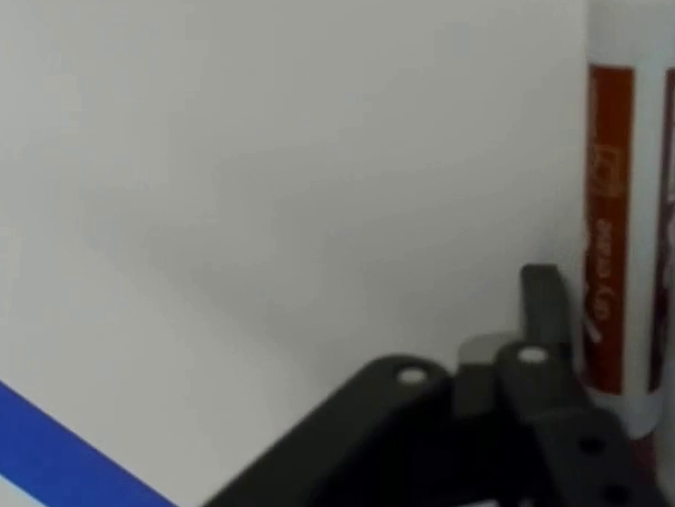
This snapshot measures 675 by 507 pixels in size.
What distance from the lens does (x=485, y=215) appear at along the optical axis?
0.166 metres

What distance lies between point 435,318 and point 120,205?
0.073 metres

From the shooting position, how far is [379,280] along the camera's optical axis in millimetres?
177

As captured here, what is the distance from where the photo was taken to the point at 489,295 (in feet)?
0.563

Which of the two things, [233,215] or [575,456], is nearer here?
[575,456]

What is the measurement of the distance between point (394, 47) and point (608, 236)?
0.183 ft

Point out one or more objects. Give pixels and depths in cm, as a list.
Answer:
- marker [642,159]: 14.1 cm

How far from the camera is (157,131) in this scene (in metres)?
0.179

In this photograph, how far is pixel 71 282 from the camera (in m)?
0.197

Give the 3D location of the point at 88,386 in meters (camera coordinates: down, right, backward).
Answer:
(0.031, -0.057, -0.205)

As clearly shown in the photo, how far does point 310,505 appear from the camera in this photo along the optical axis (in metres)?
0.096

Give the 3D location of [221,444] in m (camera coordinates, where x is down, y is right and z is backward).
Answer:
(0.045, -0.027, -0.202)

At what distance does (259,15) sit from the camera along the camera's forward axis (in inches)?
6.49

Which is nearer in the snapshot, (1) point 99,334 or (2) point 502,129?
(2) point 502,129

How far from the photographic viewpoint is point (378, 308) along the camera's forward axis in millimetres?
179

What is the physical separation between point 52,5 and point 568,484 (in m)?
0.142

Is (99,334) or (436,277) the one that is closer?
(436,277)

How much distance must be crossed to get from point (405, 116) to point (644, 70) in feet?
0.160
